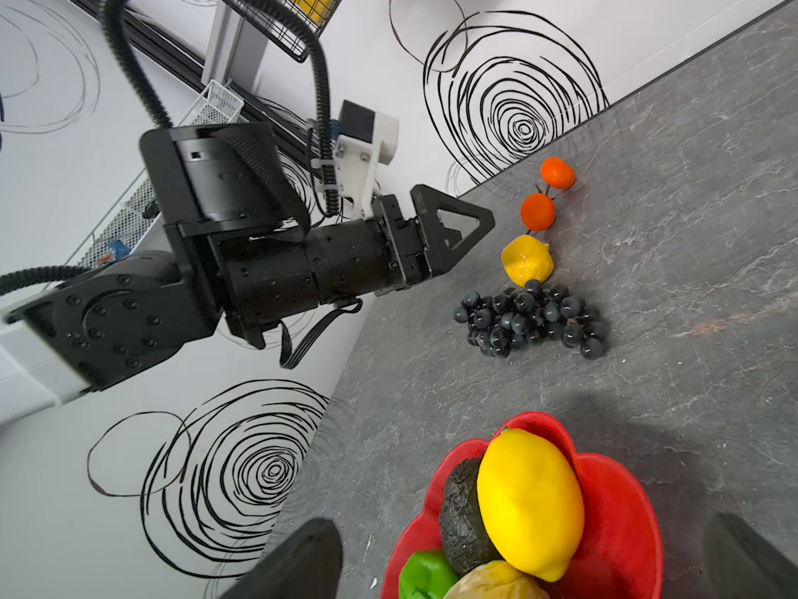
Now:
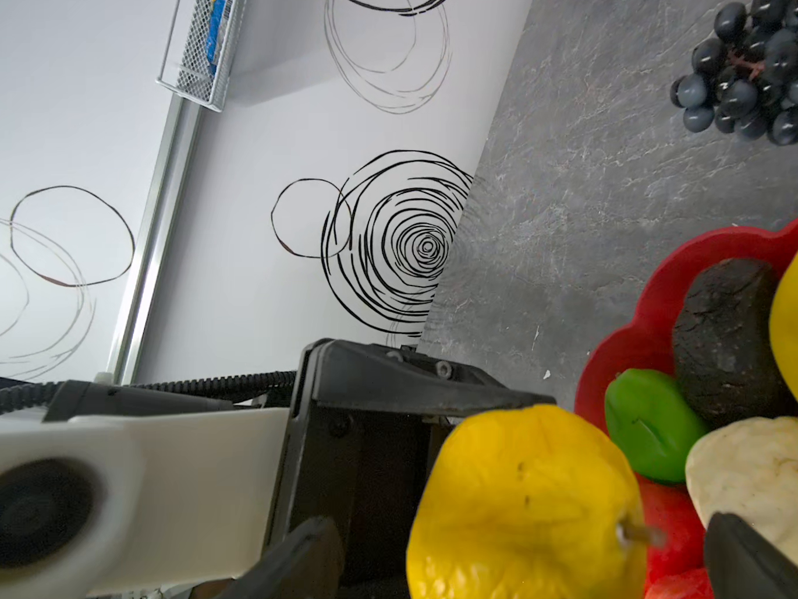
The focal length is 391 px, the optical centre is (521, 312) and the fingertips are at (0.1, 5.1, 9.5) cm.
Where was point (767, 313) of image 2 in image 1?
[476, 491]
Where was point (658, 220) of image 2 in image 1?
[455, 433]
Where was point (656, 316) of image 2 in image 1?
[436, 507]
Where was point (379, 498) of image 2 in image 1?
out of view
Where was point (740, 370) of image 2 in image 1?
[468, 533]
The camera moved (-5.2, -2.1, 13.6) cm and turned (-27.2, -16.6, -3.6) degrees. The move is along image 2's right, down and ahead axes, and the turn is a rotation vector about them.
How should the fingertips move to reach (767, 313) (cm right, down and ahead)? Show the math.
In image 1: (476, 491)
Lens distortion: small
Corrected for the turn = (476, 491) rotated by (27.2, 16.6, 3.6) degrees = (587, 294)
Shift in x = 587 - 767 = -180 px
Pixels from centre = 587 - 521 = 66 px
Depth = (focal length · move right - pixels from centre · move ahead) / shift = (391 · (-5.2) - 66 · 13.6) / (-180) = (-2033.2 - 897.6) / (-180) = -2930.8 / (-180) = 16.3 cm
Right of the camera = (x - centre x) · depth / focal length = (767 - 521) · 16.3 / 391 = 10.3 cm
Down from the camera = (y - centre y) · depth / focal length = (313 - 312) · 16.3 / 391 = 0.0 cm
Offset = (right, down, depth) - fingertips = (10.3, 0.0, 16.3) - (0.1, 5.1, 9.5) = (10.2, -5.1, 6.8) cm
Would the fingertips close on that exact spot? no
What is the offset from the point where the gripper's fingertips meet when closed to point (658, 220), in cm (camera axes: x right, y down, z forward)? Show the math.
In image 1: (455, 433)
Lens distortion: small
Corrected for the turn = (455, 433) rotated by (27.2, 16.6, 3.6) degrees = (570, 241)
Shift in x = 570 - 658 = -88 px
Pixels from centre = 570 - 521 = 49 px
Depth = (focal length · move right - pixels from centre · move ahead) / shift = (391 · (-5.2) - 49 · 13.6) / (-88) = (-2033.2 - 666.4) / (-88) = -2699.6 / (-88) = 30.7 cm
Right of the camera ≈ 10.8 cm
Down from the camera ≈ -6.7 cm
Offset = (right, down, depth) - fingertips = (10.8, -6.7, 30.7) - (0.1, 5.1, 9.5) = (10.7, -11.8, 21.2) cm
Would the fingertips close on that exact spot? no
